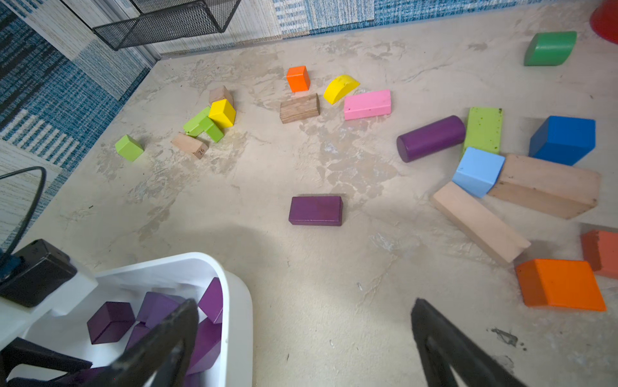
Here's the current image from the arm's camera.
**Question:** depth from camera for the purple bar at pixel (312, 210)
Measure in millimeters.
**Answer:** about 247 mm

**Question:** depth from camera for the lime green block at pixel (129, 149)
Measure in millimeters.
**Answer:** about 408 mm

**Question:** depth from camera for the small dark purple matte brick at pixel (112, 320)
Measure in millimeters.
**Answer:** about 244 mm

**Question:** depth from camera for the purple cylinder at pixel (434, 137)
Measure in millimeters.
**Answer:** about 227 mm

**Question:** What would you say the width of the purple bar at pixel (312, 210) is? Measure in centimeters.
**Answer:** about 3.1 cm

